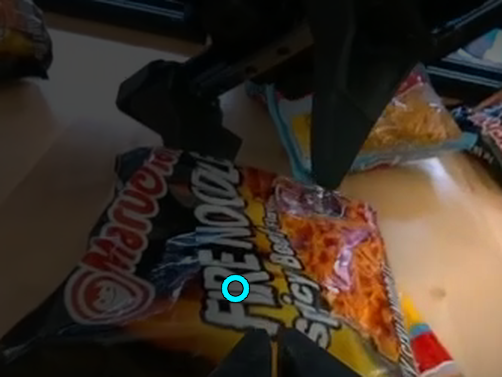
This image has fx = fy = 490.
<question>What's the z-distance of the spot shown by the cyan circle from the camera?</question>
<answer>roughly 13.5 cm</answer>
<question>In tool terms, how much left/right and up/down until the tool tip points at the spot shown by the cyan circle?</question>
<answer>left by 0.7 cm, up by 0.2 cm</answer>
